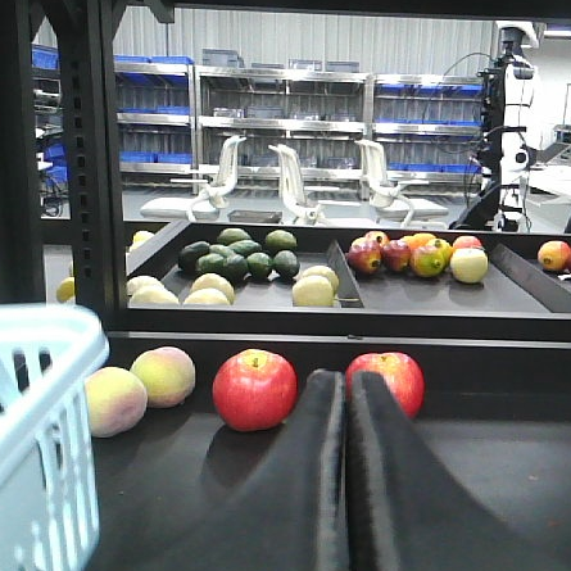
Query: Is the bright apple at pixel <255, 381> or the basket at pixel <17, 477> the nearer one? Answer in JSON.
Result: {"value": "basket"}
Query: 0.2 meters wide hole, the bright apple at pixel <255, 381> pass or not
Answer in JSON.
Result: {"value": true}
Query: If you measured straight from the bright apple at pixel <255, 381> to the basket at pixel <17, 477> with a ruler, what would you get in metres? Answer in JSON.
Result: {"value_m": 0.400}
